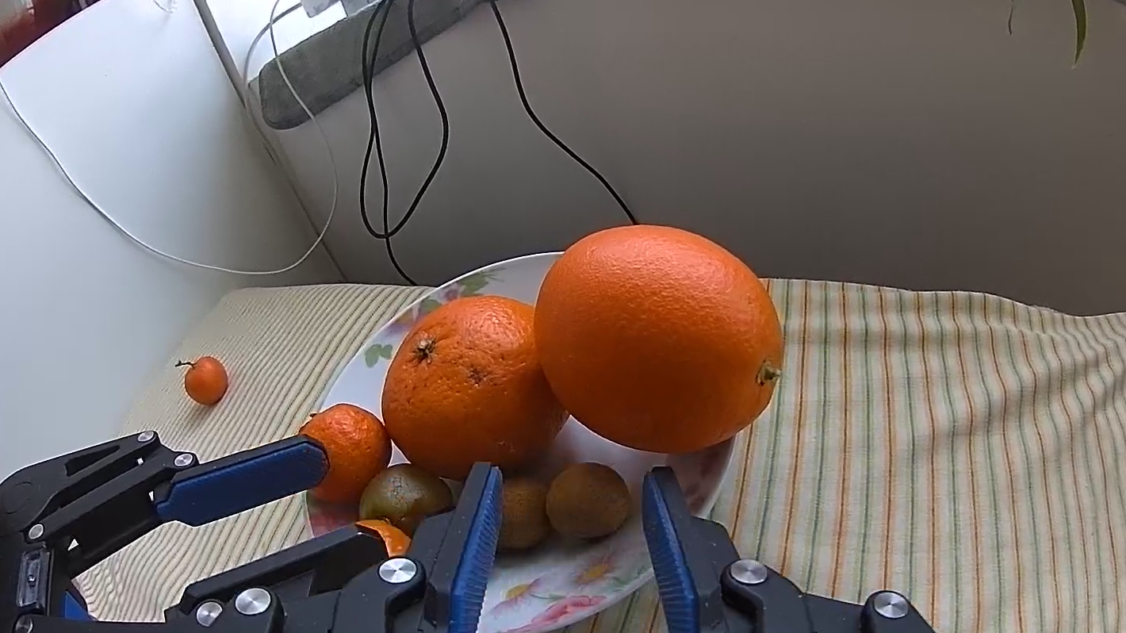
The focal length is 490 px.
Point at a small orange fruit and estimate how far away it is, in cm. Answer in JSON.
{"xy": [354, 439], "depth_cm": 16.1}
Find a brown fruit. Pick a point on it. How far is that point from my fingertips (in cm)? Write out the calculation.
Where the fingertips would meet: at (571, 490), depth ≈ 12.9 cm
Brown fruit: at (587, 500), depth ≈ 14.5 cm
Forward = object depth − fingertip depth = 14.5 − 12.9 = 1.6 cm
Right of the fingertips ≈ 0.5 cm
Down from the fingertips ≈ 0.7 cm
Total distance = √(forward² + right² + down²) = √(1.6² + 0.5² + 0.7²) = 1.8 cm
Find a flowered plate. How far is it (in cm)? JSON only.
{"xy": [561, 582], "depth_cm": 13.5}
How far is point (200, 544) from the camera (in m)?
0.211
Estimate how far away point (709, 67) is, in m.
0.280
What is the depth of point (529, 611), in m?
0.126
